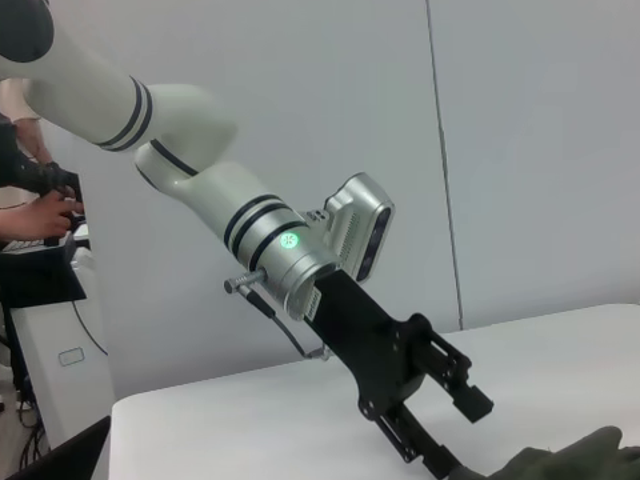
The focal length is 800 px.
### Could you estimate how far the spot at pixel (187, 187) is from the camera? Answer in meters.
Approximately 0.614 meters.

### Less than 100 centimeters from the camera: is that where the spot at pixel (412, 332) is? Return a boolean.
true

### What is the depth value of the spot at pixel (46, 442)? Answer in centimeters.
The camera is 183.1 centimeters from the spot at pixel (46, 442).

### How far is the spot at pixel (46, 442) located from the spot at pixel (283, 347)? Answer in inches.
They're about 45.3 inches apart.

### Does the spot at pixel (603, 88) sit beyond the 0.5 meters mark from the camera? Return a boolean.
true

